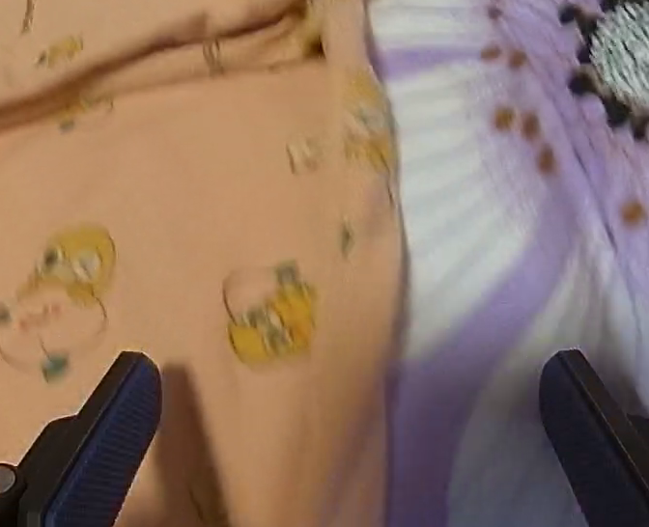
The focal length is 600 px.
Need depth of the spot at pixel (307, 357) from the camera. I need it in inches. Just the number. 4.8
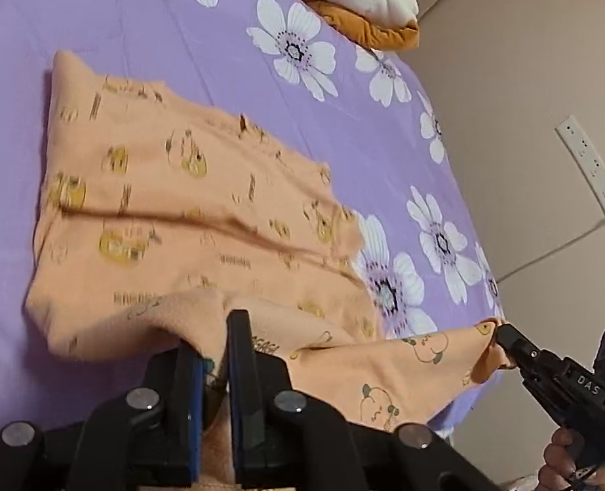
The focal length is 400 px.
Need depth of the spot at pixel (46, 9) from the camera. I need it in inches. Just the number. 12.0
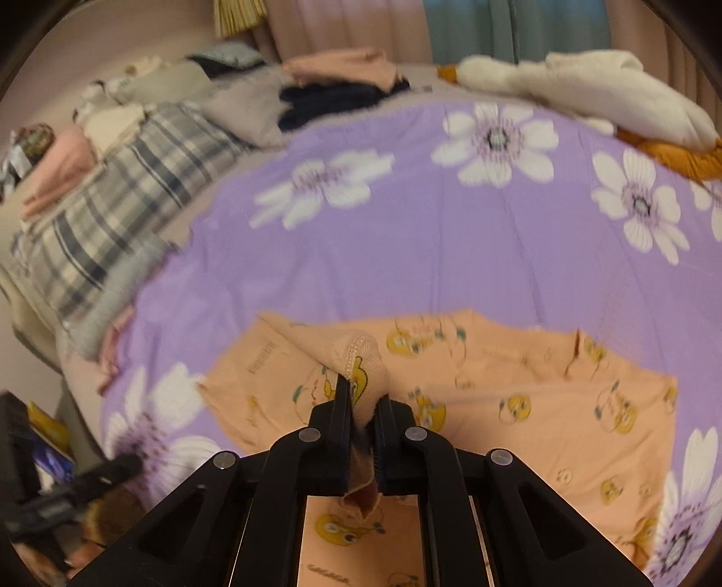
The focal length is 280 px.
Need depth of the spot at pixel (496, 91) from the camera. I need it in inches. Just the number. 19.9
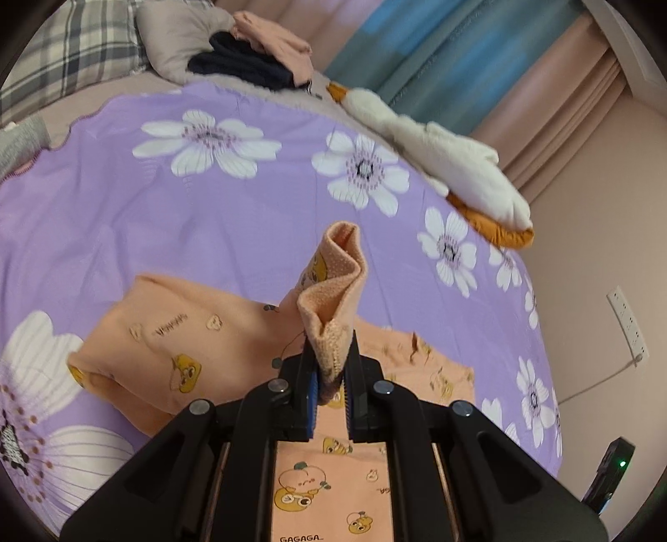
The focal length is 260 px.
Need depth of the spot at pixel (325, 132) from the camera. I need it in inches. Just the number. 20.2
